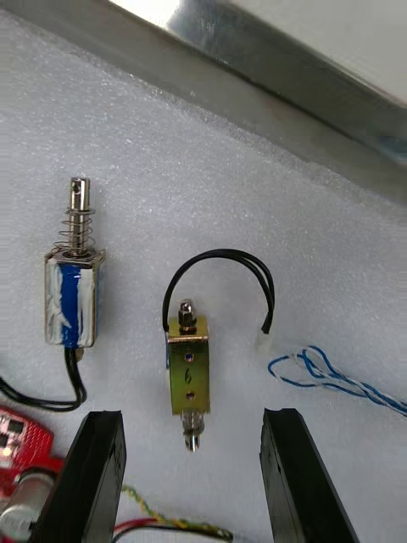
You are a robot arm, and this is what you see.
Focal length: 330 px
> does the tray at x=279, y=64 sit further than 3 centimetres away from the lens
Yes.
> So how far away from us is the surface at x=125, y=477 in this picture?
About 14.5 centimetres.
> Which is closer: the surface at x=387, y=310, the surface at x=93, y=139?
The surface at x=93, y=139.
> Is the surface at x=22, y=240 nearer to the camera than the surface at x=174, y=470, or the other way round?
The surface at x=22, y=240.
